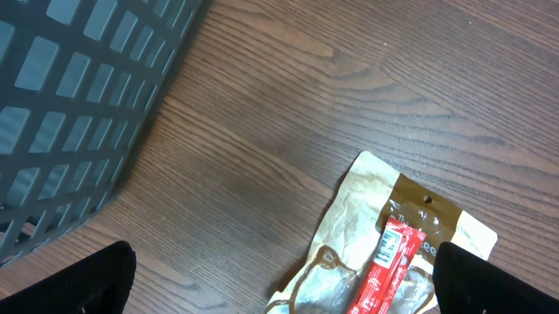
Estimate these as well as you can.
| viewer distance to the point at 503,174 | 27.3cm |
| lens-to-point at 376,119 distance | 28.3cm |
| measured depth of the point at 179,66 | 29.6cm |
| spatial distance the point at 503,174 to the point at 193,104 | 31.8cm |
| true distance the point at 179,66 to the point at 376,119 | 20.9cm |
| the point at 193,104 z-depth | 29.9cm |
| the point at 363,211 to the point at 209,159 straight line | 16.5cm |
